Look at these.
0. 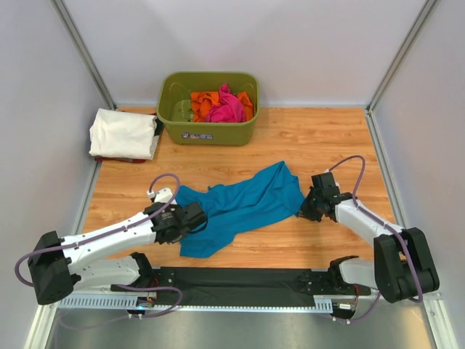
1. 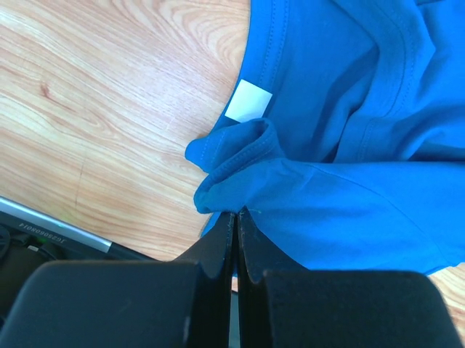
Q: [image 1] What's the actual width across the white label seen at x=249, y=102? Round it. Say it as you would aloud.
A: Two centimetres.
